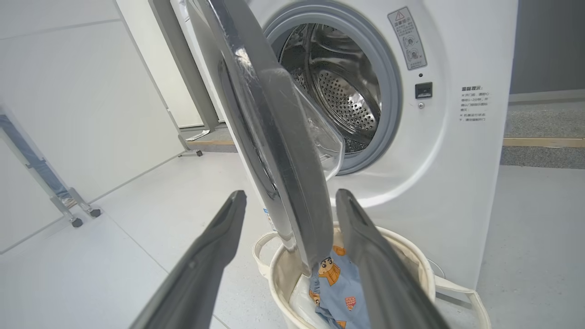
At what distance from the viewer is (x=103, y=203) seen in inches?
73.11

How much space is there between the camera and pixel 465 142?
1.077ft

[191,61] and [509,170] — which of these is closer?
[509,170]

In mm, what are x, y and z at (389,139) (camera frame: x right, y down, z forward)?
(182, -81, 420)

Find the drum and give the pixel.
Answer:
(338,91)

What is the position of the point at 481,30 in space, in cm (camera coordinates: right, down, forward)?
(22.7, -18.2, 25.5)

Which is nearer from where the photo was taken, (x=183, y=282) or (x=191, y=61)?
(x=183, y=282)

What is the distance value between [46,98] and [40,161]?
1.491ft

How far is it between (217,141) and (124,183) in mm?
885

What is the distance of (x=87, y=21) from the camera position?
1.603 m

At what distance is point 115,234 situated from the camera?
51.86 inches

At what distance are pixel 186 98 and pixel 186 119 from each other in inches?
10.71

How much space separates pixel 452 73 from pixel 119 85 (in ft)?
7.635

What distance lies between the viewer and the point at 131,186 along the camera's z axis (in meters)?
2.031

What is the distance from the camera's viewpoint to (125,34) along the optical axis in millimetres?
1789

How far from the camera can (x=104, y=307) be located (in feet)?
2.733

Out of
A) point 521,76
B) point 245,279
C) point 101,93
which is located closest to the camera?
point 245,279

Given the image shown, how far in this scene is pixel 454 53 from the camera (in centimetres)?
28.3
